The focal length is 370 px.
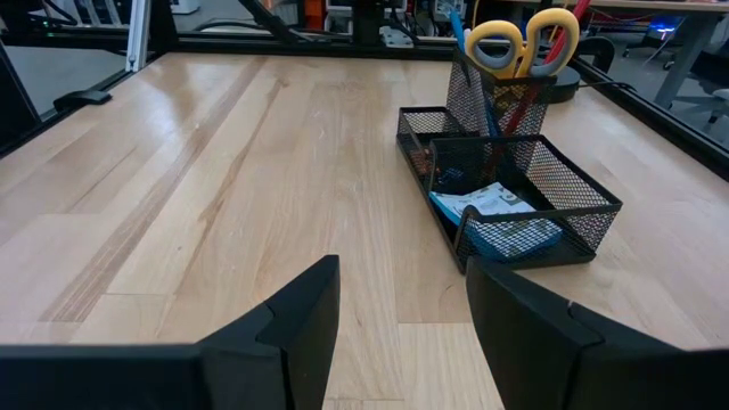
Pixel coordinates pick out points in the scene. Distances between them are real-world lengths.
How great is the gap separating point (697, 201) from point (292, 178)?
0.382m

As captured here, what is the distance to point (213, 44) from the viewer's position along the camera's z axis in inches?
25.68

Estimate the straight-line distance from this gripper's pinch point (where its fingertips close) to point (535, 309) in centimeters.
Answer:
4.4

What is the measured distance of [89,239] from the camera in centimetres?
27.2

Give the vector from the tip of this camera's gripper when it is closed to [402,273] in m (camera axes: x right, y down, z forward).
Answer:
(0.015, 0.029, 0.149)

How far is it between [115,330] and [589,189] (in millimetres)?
326

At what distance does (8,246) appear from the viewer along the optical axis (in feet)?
0.863

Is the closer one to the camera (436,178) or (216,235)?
(216,235)

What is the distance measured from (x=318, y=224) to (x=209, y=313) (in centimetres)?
10.5

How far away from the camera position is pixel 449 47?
0.692m

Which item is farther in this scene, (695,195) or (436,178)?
(695,195)

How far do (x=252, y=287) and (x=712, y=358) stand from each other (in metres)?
0.236

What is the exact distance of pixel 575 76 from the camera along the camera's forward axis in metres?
0.540

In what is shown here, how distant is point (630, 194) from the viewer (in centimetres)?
34.7

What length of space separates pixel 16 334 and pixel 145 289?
0.217 feet

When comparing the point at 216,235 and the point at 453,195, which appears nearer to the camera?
the point at 216,235

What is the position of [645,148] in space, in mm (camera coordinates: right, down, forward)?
(325, -67, 423)

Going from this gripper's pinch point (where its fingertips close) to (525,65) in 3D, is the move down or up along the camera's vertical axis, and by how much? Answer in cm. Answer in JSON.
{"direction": "up", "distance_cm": 12.6}

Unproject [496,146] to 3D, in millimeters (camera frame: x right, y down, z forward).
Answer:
(109, -50, 306)

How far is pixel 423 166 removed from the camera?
33.9 cm

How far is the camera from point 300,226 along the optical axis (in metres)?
0.294

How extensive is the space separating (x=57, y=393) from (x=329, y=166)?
1.101 feet

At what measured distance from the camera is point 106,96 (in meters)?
0.476

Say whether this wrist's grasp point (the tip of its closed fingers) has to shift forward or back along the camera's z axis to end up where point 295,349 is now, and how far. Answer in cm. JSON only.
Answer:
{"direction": "back", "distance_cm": 4.7}

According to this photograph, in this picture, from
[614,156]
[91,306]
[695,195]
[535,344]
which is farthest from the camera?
[614,156]

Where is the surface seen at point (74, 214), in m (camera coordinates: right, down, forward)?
(-0.234, 0.007, 0.293)

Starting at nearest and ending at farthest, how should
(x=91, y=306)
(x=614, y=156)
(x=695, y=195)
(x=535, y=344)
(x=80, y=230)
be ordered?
(x=535, y=344)
(x=91, y=306)
(x=80, y=230)
(x=695, y=195)
(x=614, y=156)
